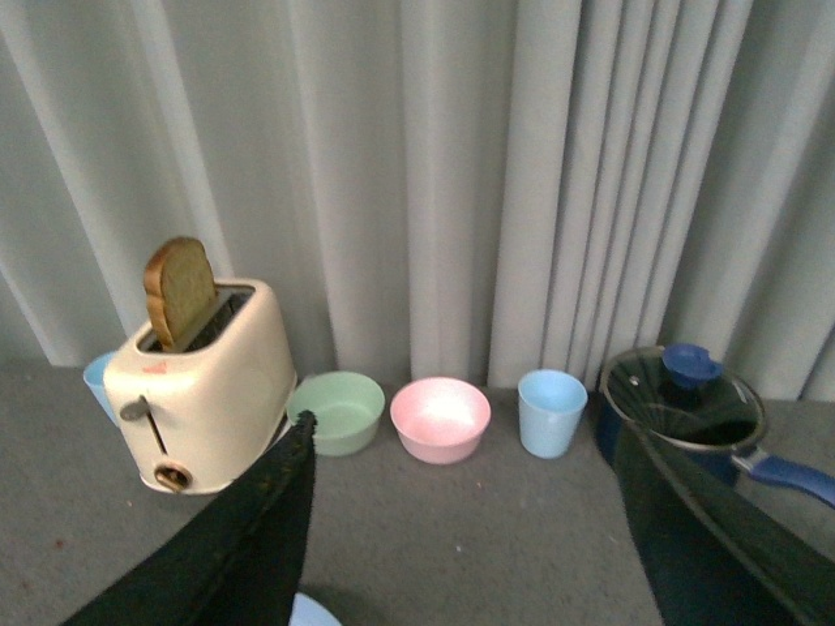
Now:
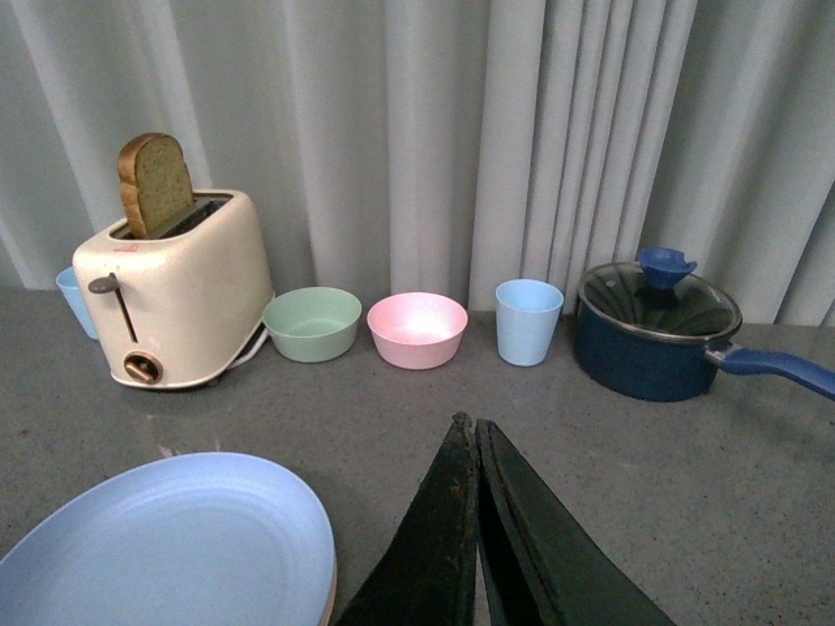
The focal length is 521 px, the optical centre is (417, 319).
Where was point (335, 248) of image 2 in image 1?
[356, 330]
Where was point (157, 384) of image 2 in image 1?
[186, 490]
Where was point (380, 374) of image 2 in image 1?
[405, 469]
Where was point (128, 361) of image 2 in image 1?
[158, 472]
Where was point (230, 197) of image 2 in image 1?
[252, 290]
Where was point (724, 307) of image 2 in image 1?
[750, 407]
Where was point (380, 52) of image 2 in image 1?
[400, 148]
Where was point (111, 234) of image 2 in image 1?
[138, 344]
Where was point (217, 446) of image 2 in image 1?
hidden
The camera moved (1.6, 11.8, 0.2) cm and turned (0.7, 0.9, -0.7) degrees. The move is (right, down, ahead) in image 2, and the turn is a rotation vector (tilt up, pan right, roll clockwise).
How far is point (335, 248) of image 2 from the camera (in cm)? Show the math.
Same point in image 1: (356, 330)
Lens distortion: small
Without the rotation = (356, 330) rotated by (-0.7, -0.9, 0.7) degrees = (347, 336)
Shift in y = 336 − 248 = 88 px
Pixels from centre = 336 − 319 = 17 px
Depth = (focal length × move down − pixels from centre × move ahead) / shift = (521 × 11.8 − 17 × 0.2) / 88 = (6147.8 − 3.4) / 88 = 6144.4 / 88 = 69.8 cm
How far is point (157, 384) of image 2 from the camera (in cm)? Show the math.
Same point in image 1: (186, 490)
Lens distortion: small
Without the rotation = (186, 490) rotated by (-0.7, -0.9, 0.7) degrees = (173, 495)
Shift in y = 495 − 384 = 111 px
Pixels from centre = 495 − 319 = 176 px
Depth = (focal length × move down − pixels from centre × move ahead) / shift = (521 × 11.8 − 176 × 0.2) / 111 = (6147.8 − 35.2) / 111 = 6112.6 / 111 = 55.1 cm
